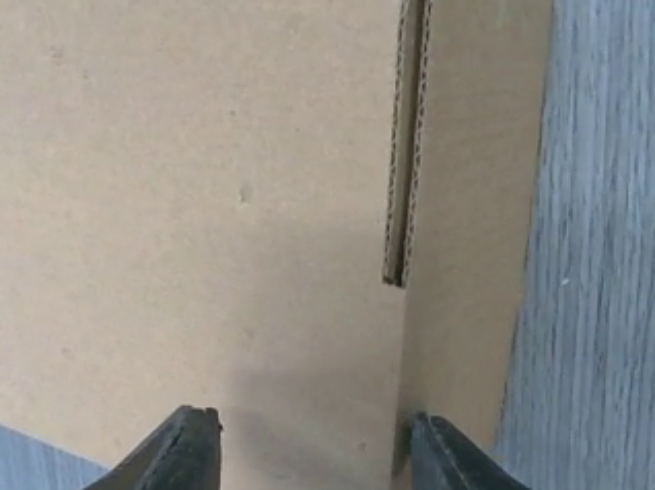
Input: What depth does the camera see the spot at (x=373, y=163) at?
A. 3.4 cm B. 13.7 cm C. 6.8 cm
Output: B
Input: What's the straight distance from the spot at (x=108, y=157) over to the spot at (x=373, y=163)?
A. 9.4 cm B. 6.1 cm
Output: B
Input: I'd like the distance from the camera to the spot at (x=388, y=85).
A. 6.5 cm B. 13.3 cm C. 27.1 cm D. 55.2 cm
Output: B
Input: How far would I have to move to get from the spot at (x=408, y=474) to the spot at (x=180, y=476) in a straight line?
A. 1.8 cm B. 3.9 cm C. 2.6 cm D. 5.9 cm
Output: D
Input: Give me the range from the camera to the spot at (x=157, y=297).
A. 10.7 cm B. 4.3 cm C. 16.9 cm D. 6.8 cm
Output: C
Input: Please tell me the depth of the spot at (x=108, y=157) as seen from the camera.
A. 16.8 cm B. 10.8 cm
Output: A
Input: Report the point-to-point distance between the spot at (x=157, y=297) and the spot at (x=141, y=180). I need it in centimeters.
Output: 2.4 cm
